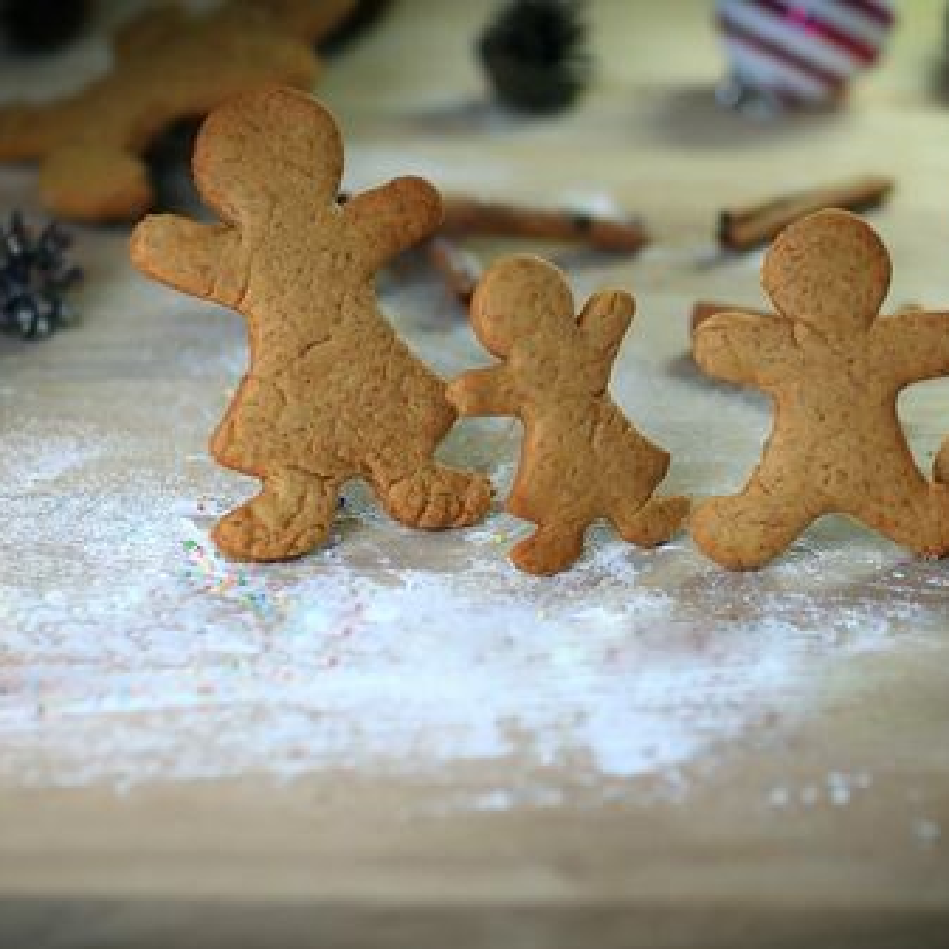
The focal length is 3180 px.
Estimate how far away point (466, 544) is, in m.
0.811
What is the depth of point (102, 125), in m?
0.987
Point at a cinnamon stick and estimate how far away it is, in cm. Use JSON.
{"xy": [542, 223], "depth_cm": 97.3}
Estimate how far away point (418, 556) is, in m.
0.806
